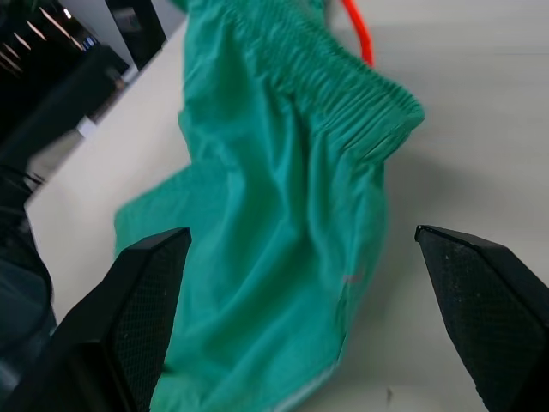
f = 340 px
Q1. Next, the distance between the spot at pixel x=493, y=355 and the spot at pixel x=298, y=391. (in centimeters) Roughly is fine.
A1. 8 centimeters

Q2. How far off is the spot at pixel x=284, y=235 from whoever took this picture (centimeters)? Roughly is fine.
A2. 16 centimeters

Q3. Between the spot at pixel x=482, y=184 and the spot at pixel x=524, y=287, which is nearer the lens?
A3. the spot at pixel x=524, y=287

Q4. What's the depth to the spot at pixel x=214, y=137 (centimeters)? Roughly is fine.
A4. 23 centimeters

Q5. how far away is the spot at pixel x=298, y=391 from the camera in this shot
(in centimeters) Roughly is fine.
A5. 13 centimeters

Q6. Compare the spot at pixel x=493, y=355 with the spot at pixel x=279, y=251: which one is closer to the camera?
A6. the spot at pixel x=493, y=355

Q7. How far do you reckon the spot at pixel x=524, y=287 is from the spot at pixel x=279, y=251 (centimeters)? Roughly is fine.
A7. 11 centimeters

